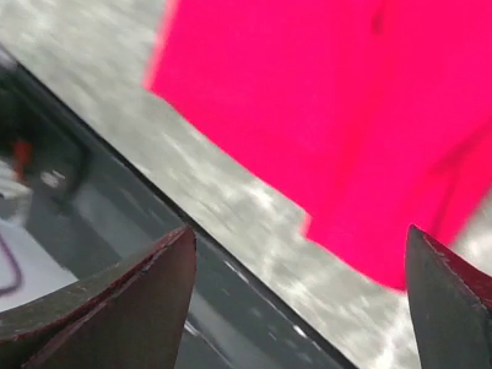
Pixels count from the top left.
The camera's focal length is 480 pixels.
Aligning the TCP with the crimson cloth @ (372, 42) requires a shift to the right.
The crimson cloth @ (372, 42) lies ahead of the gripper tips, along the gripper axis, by 12.8 centimetres.
